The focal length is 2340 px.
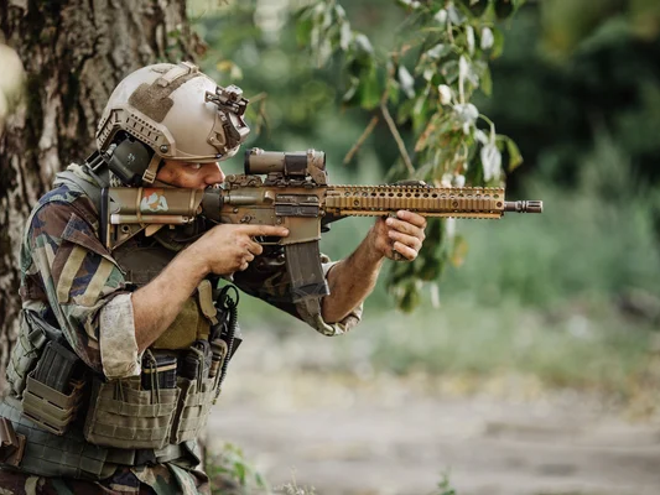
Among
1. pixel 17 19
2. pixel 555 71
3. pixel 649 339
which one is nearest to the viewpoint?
pixel 17 19

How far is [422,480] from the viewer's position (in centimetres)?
1428

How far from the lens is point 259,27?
14311 mm

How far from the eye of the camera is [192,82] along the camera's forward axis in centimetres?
707

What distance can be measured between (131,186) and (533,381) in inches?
506

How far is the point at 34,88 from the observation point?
29.5ft

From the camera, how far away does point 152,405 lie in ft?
23.2

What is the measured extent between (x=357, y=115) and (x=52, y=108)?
24.3m

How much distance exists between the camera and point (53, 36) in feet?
29.5

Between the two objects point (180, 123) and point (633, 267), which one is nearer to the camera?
point (180, 123)

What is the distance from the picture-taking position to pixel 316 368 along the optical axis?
21.2 meters

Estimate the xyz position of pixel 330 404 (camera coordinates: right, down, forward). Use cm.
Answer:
(0, 128, 1908)

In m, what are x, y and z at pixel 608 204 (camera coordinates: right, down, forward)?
(3.09, -0.47, 25.93)

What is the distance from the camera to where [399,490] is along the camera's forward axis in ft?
44.2

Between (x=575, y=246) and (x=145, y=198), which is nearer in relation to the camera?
(x=145, y=198)

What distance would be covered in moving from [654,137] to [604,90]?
8.23ft

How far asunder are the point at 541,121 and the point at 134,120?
24.6 metres

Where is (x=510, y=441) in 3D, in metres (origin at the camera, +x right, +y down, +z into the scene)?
(1.28, 1.37, 16.55)

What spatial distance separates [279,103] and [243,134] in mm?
24461

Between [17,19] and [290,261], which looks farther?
[17,19]

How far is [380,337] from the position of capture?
71.0 feet

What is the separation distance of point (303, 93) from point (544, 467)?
40.8 feet

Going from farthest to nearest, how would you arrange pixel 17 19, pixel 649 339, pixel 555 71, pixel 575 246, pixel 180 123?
1. pixel 555 71
2. pixel 575 246
3. pixel 649 339
4. pixel 17 19
5. pixel 180 123
